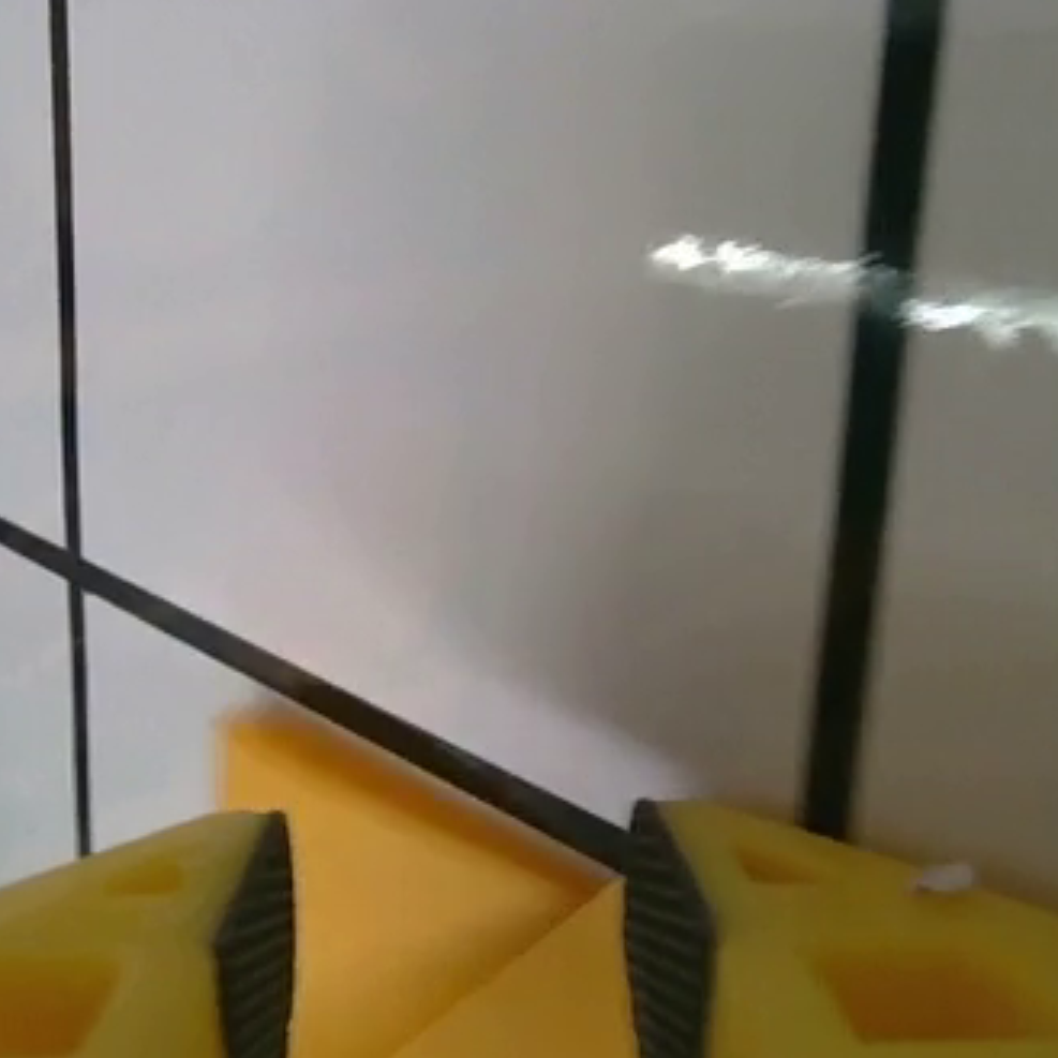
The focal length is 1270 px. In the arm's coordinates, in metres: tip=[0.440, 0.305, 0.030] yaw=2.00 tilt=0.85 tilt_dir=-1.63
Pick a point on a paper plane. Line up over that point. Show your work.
Paper plane: at (374, 792)
Where the gripper would land: (579, 813)
Gap right in the image ≈ -0.024 m
Gap up in the image ≈ -0.004 m
Image right, in the arm's axes = (cos(yaw), sin(yaw)) = (cos(2.00), sin(2.00)) = (-0.416, 0.909)
Image up, in the arm's axes = (-sin(yaw), cos(yaw)) = (-0.909, -0.416)
Move = gap right * image right + gap up * image up = -0.024 * (-0.416, 0.909) + (-0.004) * (-0.909, -0.416) = (0.014, -0.020) m
New position = tip + move = (0.440, 0.305) + (0.014, -0.020) = (0.454, 0.285) m
Distance to move = sqrt(0.014^2 + (-0.020)^2) = 0.024 m
Already lined up (within 0.02 m)? 0.024 >= 0.02, so no
